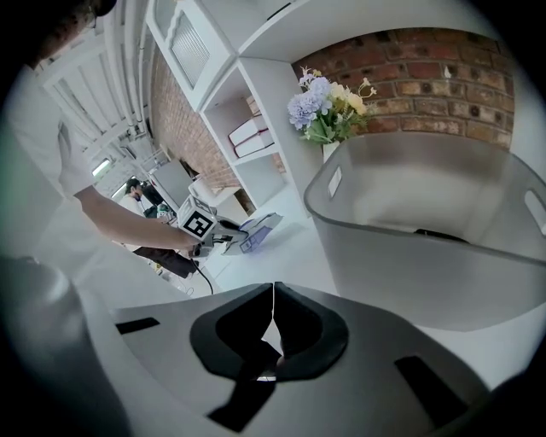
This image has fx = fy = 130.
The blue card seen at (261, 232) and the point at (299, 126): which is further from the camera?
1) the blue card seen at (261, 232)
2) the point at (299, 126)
1
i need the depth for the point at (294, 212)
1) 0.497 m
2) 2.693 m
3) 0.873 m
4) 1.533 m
1
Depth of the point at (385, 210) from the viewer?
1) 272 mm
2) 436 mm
1
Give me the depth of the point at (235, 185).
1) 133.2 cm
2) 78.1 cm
1
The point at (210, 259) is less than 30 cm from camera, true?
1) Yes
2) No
2
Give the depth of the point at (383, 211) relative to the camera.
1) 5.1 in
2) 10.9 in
2
